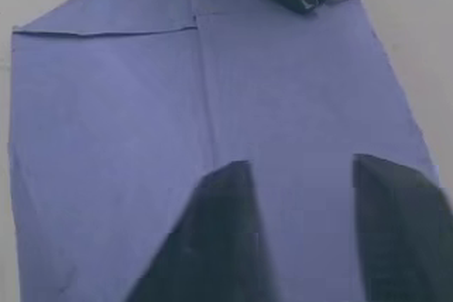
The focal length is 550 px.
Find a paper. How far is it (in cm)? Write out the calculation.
Pixel: (168, 74)
Opposite edges: (11, 163), (404, 98)
Size in pixels = √((404 − 11)² + (163 − 98)²) = 398 px
Real size ≈ 8.2 cm
Depth = focal length × real size ÷ size in pixels = 550 × 8.2 ÷ 398 = 11.3 cm
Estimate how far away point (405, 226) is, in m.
0.073
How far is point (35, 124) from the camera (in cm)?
10.9
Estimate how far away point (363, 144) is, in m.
0.114
